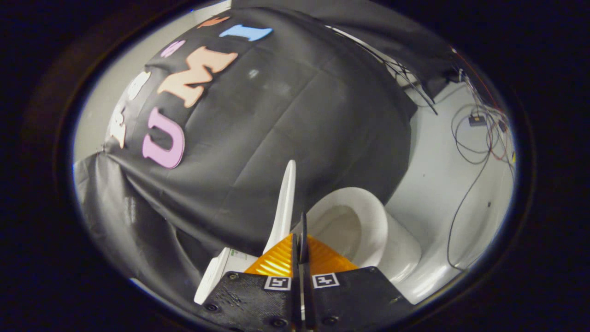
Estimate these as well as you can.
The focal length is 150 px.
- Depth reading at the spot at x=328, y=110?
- 0.464 meters
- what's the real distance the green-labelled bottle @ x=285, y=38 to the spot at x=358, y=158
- I don't see the green-labelled bottle anywhere in the frame.
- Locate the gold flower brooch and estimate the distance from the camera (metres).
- This image doesn't seem to have a gold flower brooch in it.
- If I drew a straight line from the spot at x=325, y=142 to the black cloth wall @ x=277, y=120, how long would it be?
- 0.184 meters
